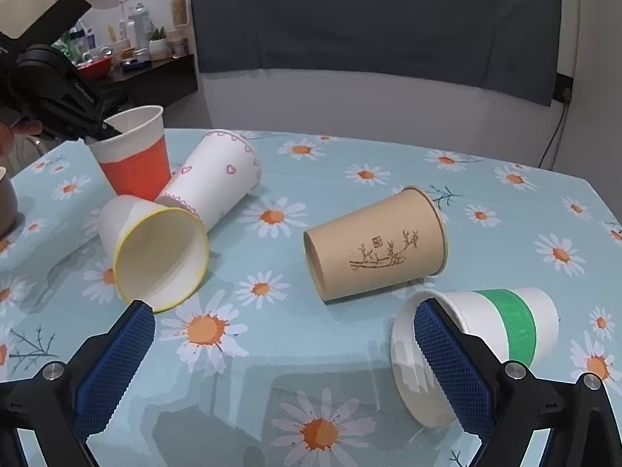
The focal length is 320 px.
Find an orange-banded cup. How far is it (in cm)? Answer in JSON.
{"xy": [131, 160], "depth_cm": 25.2}
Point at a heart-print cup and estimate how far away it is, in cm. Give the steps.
Pixel: (222, 170)
Endpoints: (187, 160), (239, 200)
Size in pixels = sqrt((239 - 187)^2 + (200 - 160)^2) = 66 px
Actual size ≈ 6.2 cm
Distance = focal length * actual size / size in pixels = 320 * 6.2 / 66 = 30.1 cm
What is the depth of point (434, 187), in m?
0.343
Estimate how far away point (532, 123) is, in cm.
74.1
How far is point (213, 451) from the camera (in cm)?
13.8
